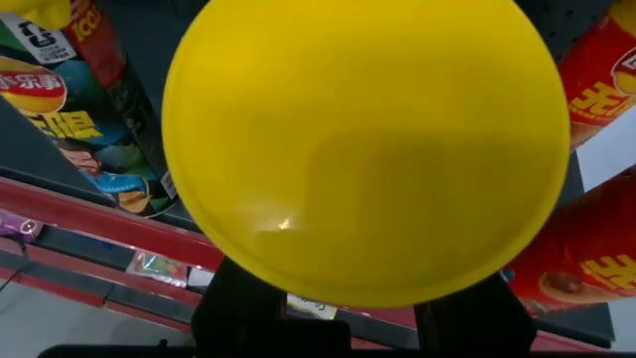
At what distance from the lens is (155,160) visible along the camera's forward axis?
258 mm

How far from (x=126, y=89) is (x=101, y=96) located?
0.059 ft

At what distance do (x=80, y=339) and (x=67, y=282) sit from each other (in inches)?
7.58

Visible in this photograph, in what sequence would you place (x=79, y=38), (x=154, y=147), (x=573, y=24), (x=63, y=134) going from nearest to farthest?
(x=79, y=38), (x=63, y=134), (x=154, y=147), (x=573, y=24)

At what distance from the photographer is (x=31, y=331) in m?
1.098

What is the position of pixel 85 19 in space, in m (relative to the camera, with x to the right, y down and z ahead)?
(-0.112, -0.082, 0.160)

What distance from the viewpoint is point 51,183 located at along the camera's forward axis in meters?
0.306

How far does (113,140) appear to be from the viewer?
0.216 metres

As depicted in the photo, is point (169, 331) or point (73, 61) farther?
point (169, 331)

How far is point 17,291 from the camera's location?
1144mm

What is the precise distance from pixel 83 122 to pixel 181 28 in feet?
0.909

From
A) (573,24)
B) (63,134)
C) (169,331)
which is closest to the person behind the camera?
(63,134)

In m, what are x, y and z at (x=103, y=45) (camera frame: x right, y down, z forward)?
(-0.113, -0.076, 0.176)

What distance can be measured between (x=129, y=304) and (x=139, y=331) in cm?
10.0

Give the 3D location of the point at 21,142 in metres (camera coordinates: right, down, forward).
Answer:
(-0.288, -0.042, 0.323)

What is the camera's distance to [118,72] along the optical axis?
19.2 centimetres

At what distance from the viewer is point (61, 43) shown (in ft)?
0.511

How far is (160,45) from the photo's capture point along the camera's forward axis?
0.400 metres

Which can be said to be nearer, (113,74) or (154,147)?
(113,74)

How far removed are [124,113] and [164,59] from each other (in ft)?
0.716

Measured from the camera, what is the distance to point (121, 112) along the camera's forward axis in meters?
0.206

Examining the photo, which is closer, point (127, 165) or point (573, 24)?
point (127, 165)

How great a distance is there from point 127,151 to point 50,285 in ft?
4.042
